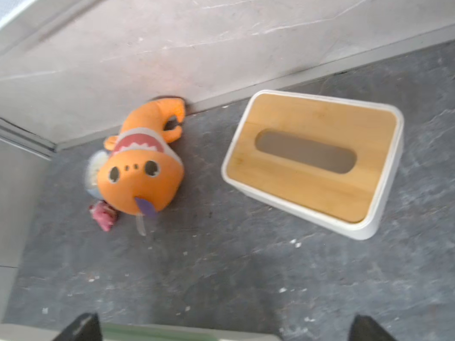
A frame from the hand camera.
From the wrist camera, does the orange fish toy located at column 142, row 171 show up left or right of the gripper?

Left.

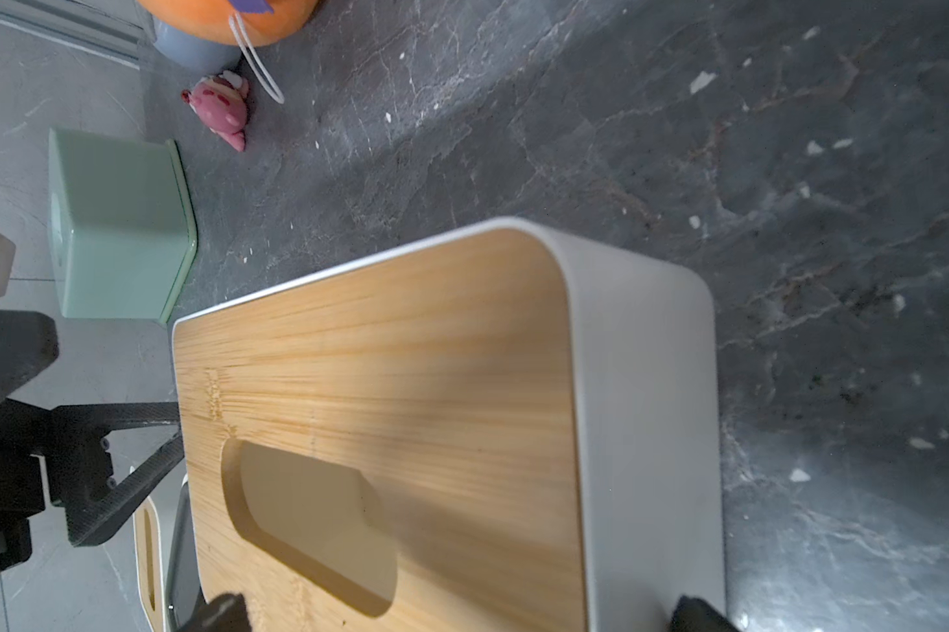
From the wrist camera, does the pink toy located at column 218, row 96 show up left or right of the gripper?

Left.

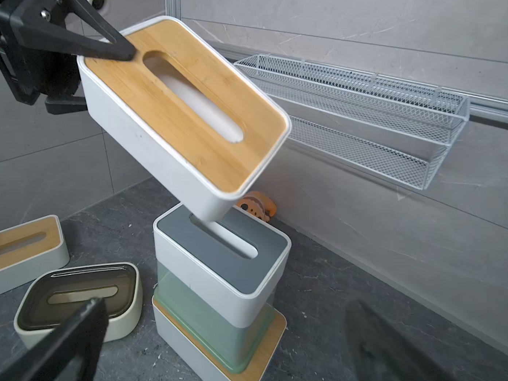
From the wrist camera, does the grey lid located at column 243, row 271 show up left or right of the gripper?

Right.

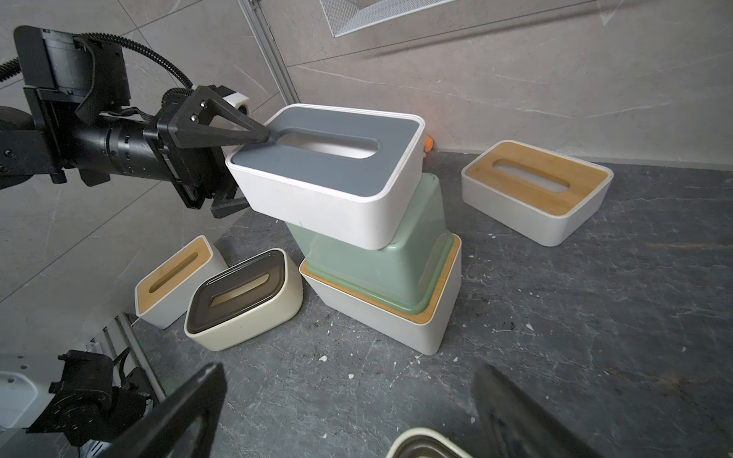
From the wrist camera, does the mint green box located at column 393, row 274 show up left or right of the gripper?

Right.

